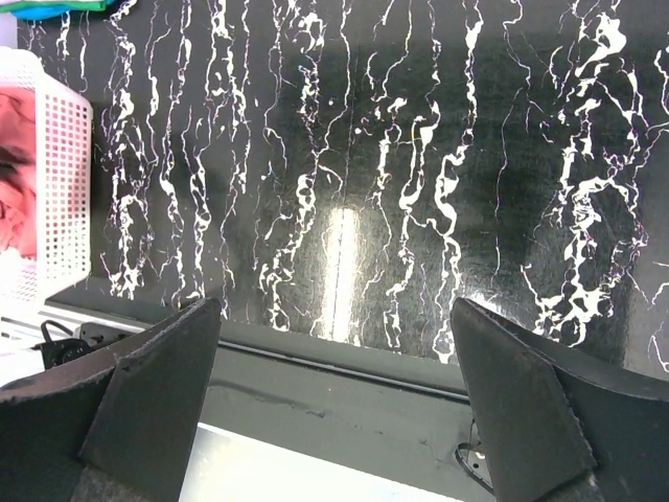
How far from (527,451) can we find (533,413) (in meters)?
0.01

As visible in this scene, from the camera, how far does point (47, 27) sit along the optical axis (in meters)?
0.64

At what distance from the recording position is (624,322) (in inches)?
15.84

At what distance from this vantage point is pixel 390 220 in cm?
47.5

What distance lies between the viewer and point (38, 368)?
0.49 meters

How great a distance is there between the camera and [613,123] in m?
0.39

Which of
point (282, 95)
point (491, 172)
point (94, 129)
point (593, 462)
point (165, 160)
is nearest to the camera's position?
point (593, 462)

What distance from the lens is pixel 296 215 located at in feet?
1.69

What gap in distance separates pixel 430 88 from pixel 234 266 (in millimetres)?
330

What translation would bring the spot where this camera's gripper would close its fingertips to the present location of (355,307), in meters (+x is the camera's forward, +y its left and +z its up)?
(0.351, -0.023, -0.045)

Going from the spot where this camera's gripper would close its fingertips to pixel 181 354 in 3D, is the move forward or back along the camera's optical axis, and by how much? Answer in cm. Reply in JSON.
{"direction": "back", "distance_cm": 3.5}

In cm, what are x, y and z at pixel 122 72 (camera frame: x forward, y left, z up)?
(59.2, 31.6, 26.7)

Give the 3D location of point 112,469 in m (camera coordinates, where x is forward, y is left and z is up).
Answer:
(0.080, 0.045, -0.042)

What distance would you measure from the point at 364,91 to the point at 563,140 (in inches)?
8.65

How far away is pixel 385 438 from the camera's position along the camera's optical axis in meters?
0.50

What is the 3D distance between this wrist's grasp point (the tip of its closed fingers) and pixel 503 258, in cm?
33.8

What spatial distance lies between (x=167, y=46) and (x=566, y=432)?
0.65m

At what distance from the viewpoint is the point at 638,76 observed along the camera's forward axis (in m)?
0.38

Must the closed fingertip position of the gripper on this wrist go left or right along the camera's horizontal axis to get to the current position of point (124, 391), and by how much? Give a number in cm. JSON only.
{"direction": "left", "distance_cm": 4.3}

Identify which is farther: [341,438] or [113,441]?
[341,438]

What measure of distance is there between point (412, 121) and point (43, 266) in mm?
517

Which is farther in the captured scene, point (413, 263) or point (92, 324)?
point (92, 324)

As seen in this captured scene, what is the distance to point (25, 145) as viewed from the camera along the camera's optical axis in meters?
0.60

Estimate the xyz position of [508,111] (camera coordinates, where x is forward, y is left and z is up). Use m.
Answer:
(0.421, -0.176, 0.149)

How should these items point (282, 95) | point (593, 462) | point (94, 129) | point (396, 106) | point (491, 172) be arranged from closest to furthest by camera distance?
point (593, 462) < point (491, 172) < point (396, 106) < point (282, 95) < point (94, 129)

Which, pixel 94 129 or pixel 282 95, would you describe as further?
pixel 94 129

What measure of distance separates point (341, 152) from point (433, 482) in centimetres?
40.8
